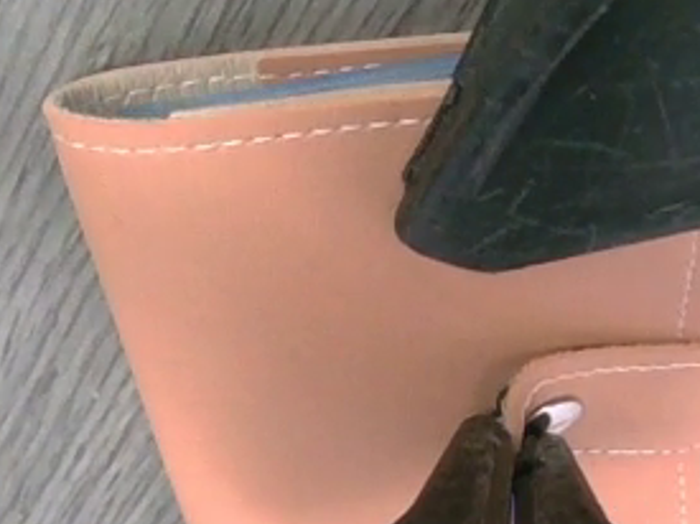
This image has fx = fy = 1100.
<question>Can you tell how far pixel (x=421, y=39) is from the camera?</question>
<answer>~13.3 cm</answer>
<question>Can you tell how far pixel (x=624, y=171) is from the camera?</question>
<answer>~10.5 cm</answer>
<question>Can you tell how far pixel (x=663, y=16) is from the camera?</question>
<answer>~9.0 cm</answer>
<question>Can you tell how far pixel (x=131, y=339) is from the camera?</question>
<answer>~13.7 cm</answer>
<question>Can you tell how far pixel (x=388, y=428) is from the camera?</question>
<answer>~14.6 cm</answer>
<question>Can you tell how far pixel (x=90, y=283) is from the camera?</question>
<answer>~14.8 cm</answer>
